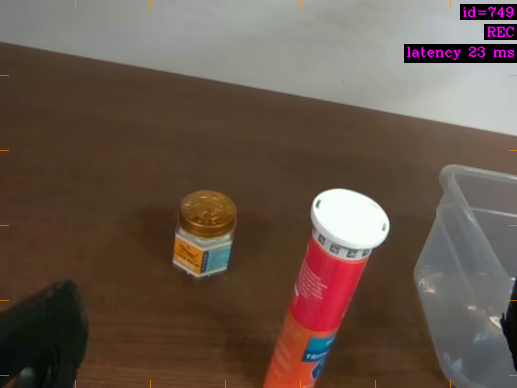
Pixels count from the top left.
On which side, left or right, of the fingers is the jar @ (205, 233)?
Left.
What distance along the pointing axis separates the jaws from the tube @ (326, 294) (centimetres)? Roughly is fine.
7 cm.
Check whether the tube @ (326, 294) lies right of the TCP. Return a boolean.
True
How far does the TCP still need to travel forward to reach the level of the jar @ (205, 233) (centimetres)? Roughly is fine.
17 cm.
